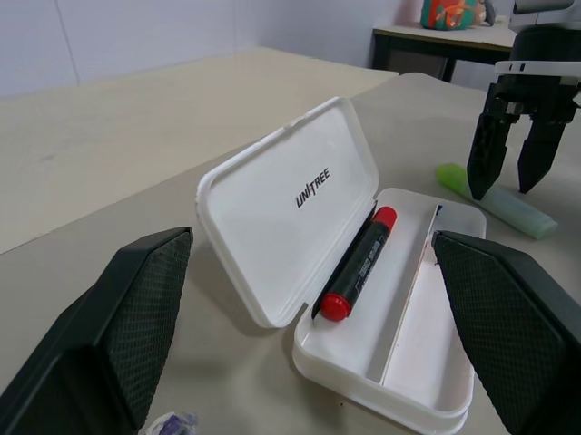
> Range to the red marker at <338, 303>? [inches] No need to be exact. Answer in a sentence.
The estimated depth of the red marker at <338, 303> from the camera is 7 inches.
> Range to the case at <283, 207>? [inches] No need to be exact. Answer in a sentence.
The estimated depth of the case at <283, 207> from the camera is 7 inches.
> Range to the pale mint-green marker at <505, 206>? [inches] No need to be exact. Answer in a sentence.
The estimated depth of the pale mint-green marker at <505, 206> from the camera is 11 inches.
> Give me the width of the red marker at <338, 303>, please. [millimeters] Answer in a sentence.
The estimated width of the red marker at <338, 303> is 14 millimeters.
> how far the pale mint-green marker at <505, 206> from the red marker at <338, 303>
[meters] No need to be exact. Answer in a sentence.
The estimated distance from the red marker at <338, 303> to the pale mint-green marker at <505, 206> is 0.18 meters.
